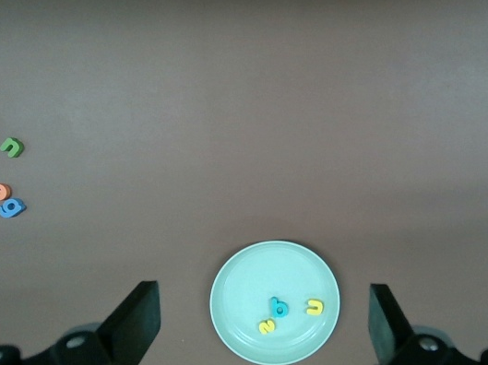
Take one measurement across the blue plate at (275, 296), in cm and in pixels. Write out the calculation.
Actual span ≈ 20.1 cm
Opposite edges: (210, 303), (339, 303)
Span in the image = 339 - 210 = 129 px
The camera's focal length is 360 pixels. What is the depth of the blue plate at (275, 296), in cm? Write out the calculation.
Distance = focal length × actual span / span in the image = 360 × 20.1 / 129 = 56.1 cm
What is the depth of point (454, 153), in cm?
56.3
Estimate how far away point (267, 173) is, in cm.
55.3
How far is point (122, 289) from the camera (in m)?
0.558
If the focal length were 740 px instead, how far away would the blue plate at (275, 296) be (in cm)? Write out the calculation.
Distance = focal length × actual span / span in the image = 740 × 20.1 / 129 = 115.3 cm
